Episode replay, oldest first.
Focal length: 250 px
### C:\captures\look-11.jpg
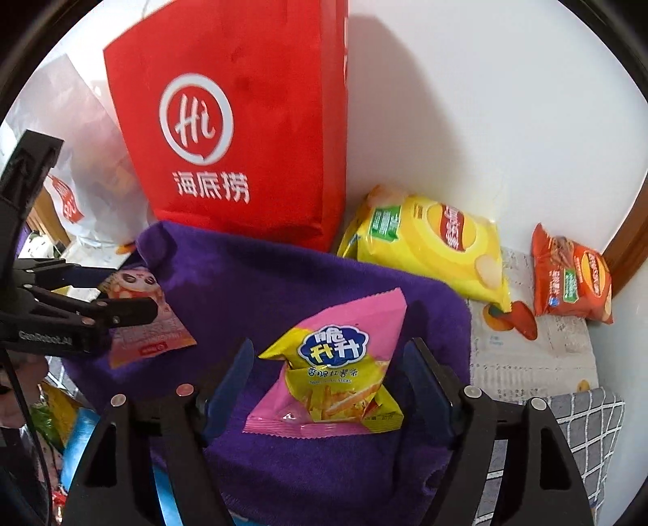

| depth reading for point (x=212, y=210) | 22.3 centimetres |
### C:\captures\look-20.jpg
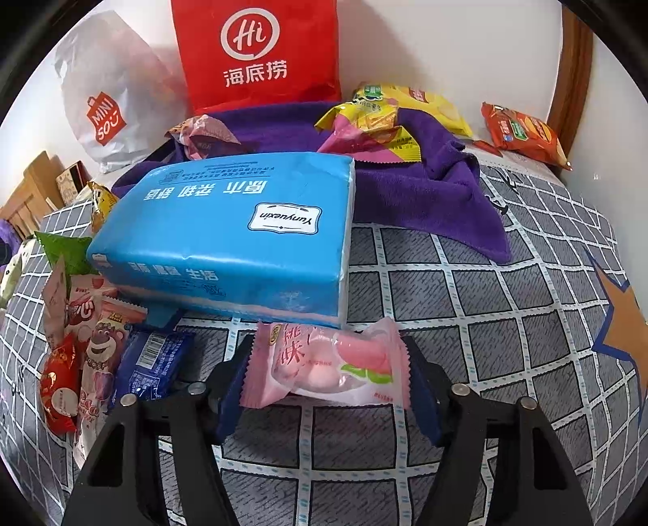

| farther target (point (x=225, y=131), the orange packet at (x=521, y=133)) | The orange packet at (x=521, y=133) |
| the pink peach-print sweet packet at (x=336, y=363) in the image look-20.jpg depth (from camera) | 9.3 centimetres |
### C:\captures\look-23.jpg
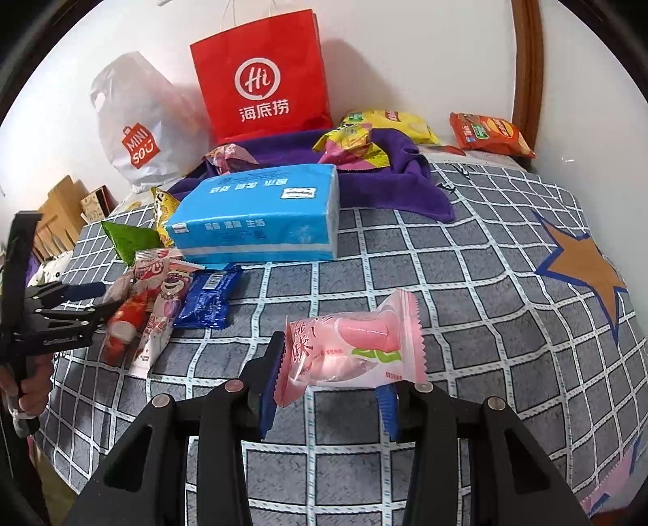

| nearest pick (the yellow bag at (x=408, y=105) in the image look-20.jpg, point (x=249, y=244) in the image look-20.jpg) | Point (x=249, y=244) in the image look-20.jpg |
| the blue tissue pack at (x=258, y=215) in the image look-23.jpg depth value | 18.2 centimetres |
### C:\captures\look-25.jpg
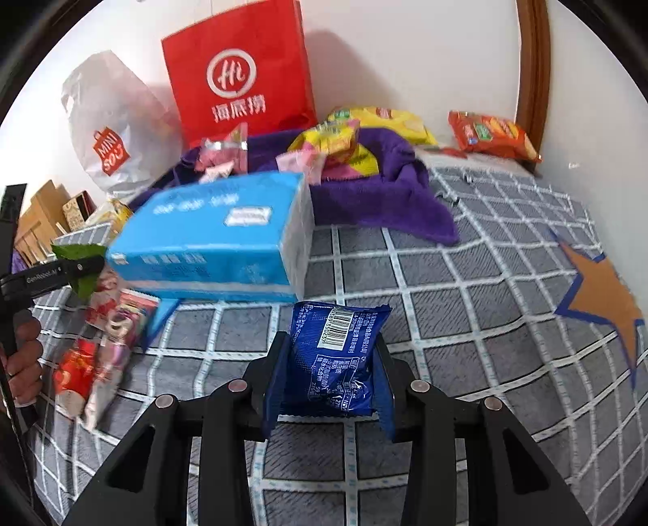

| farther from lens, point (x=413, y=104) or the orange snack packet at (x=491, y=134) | Point (x=413, y=104) |
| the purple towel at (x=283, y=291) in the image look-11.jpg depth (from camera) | 22.9 centimetres |
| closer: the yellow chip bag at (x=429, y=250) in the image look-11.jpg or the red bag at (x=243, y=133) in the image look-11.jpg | The red bag |
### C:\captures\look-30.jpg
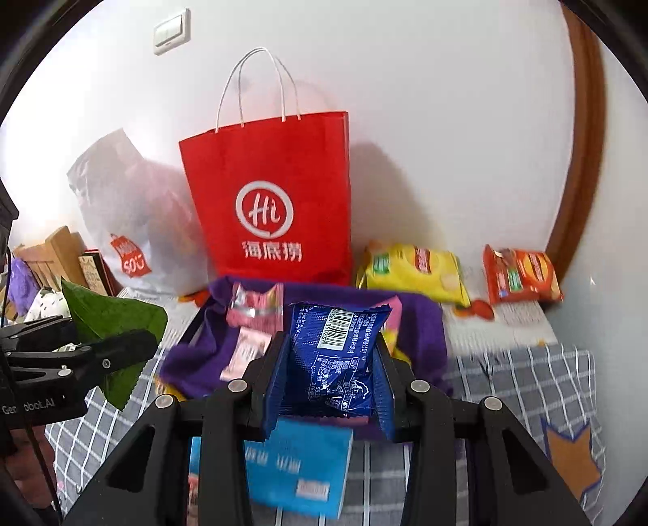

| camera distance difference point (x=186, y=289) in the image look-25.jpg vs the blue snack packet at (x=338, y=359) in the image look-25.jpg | 5.6 centimetres |
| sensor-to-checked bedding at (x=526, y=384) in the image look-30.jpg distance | 24.0 centimetres |
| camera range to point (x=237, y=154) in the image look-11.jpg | 16.9 centimetres |
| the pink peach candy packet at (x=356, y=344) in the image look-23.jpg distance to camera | 9.7 centimetres |
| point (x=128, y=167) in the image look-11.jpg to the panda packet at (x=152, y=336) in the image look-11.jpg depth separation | 6.0 centimetres |
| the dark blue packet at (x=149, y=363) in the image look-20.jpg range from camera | 10.0 centimetres |
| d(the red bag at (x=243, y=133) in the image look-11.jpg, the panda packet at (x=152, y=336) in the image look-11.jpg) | 17.2 centimetres |
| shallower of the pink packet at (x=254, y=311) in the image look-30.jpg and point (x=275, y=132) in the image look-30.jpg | Point (x=275, y=132) in the image look-30.jpg |
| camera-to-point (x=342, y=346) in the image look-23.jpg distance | 9.7 centimetres |
